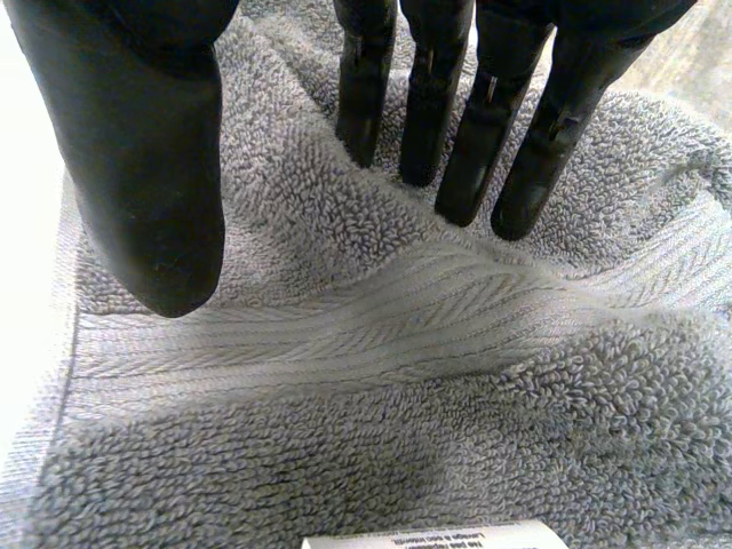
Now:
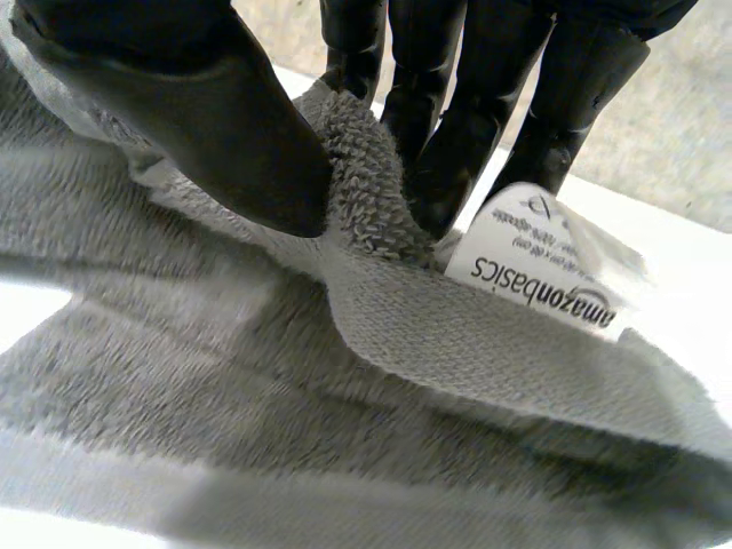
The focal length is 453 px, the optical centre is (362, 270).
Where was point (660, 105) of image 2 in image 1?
out of view
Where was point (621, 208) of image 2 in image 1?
out of view
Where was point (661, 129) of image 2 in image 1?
out of view
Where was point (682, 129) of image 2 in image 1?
out of view
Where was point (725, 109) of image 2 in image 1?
out of view
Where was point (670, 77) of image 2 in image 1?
out of view
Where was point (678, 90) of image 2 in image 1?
out of view
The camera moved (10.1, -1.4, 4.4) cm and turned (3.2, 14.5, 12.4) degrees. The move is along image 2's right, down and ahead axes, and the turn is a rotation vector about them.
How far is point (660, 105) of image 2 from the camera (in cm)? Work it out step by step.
Same point in image 1: out of view, so can't triangulate
Estimated depth ≈ 53.4 cm
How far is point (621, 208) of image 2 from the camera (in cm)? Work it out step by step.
Same point in image 1: out of view, so can't triangulate
Estimated depth ≈ 54.3 cm
